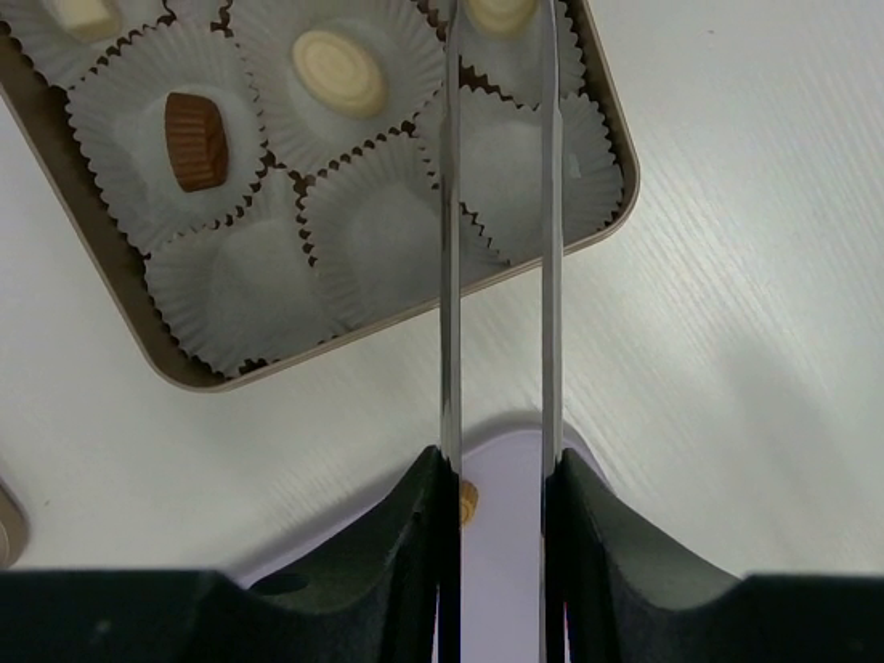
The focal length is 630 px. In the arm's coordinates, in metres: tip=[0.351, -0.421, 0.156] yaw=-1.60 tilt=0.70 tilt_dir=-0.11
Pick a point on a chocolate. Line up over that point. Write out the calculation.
Chocolate: pixel (194, 130)
Going straight down, the gripper lands at: (483, 375)
Error right in the image ≈ -0.106 m
Error up in the image ≈ 0.097 m
Image right, in the arm's axes = (cos(yaw), sin(yaw)) = (cos(-1.60), sin(-1.60)) = (-0.029, -1.000)
Image up, in the arm's axes = (-sin(yaw), cos(yaw)) = (1.000, -0.029)
Move = error right * image right + error up * image up = -0.106 * (-0.029, -1.000) + 0.097 * (1.000, -0.029) = (0.100, 0.103) m
Target = tip + move = (0.351, -0.421) + (0.100, 0.103) = (0.451, -0.318) m
Distance to move = sqrt(0.100^2 + 0.103^2) = 0.144 m
Already lined up (within 0.02 m)? 0.144 >= 0.02, so no
